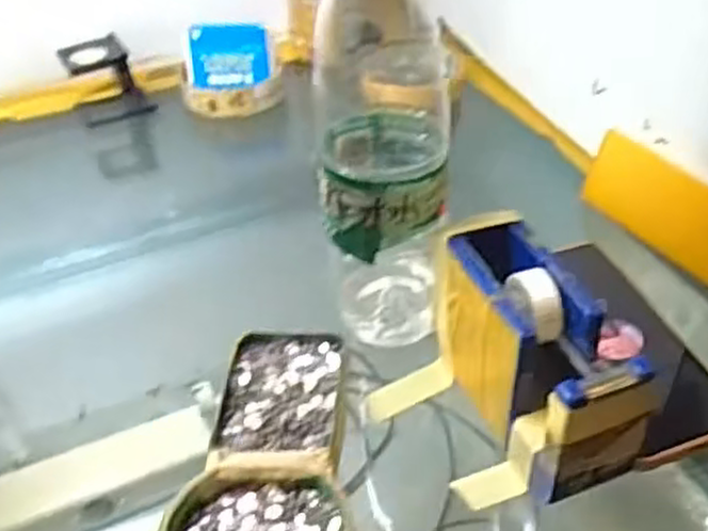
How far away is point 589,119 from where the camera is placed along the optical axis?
0.592 meters

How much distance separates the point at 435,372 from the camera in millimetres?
429

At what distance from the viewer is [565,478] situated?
1.098ft

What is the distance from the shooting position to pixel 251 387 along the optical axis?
42.1 cm

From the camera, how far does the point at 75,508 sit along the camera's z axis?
578 mm

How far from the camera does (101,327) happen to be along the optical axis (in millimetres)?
905

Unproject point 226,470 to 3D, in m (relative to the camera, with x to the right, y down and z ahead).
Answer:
(-0.058, 0.095, 0.366)

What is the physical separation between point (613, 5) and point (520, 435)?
1.075 ft

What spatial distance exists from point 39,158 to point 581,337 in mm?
554

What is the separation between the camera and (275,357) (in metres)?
0.438

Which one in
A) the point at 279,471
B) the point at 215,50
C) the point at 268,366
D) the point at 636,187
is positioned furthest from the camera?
the point at 215,50

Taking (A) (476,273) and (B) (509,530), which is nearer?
(A) (476,273)

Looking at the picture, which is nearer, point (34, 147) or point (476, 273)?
point (476, 273)

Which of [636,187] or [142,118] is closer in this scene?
[636,187]

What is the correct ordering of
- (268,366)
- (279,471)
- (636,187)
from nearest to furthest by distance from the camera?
(279,471) → (268,366) → (636,187)

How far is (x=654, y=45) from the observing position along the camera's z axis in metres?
0.515

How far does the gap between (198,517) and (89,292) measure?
1.777 feet

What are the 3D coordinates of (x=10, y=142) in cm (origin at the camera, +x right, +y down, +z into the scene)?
(-27.5, -9.5, 71.5)

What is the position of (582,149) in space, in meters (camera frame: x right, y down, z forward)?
(0.176, -0.088, 0.606)

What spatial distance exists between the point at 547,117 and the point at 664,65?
144 mm

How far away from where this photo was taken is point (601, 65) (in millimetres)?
570

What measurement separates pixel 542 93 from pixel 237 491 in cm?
42.0

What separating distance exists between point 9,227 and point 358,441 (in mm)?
391
